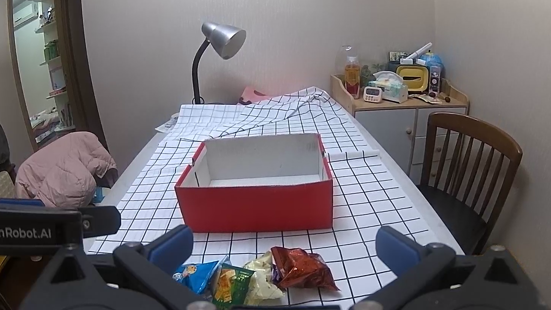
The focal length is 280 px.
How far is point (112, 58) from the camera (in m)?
1.183
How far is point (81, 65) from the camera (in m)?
2.186
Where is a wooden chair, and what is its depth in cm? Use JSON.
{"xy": [471, 176], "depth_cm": 97.2}
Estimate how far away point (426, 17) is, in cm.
123.1
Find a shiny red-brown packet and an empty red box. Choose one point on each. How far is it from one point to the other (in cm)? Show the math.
Shiny red-brown packet: pixel (303, 269), depth ≈ 36.1 cm
Empty red box: pixel (256, 209), depth ≈ 49.0 cm
Offset in the image plane ≈ 9.8 cm
Depth offset = 49.0 − 36.1 = 12.9 cm
Straight-line distance = √(offset in the image plane² + depth offset²) = √(9.8² + 12.9²) = 16.2 cm
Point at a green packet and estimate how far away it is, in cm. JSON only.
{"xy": [229, 287], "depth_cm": 35.9}
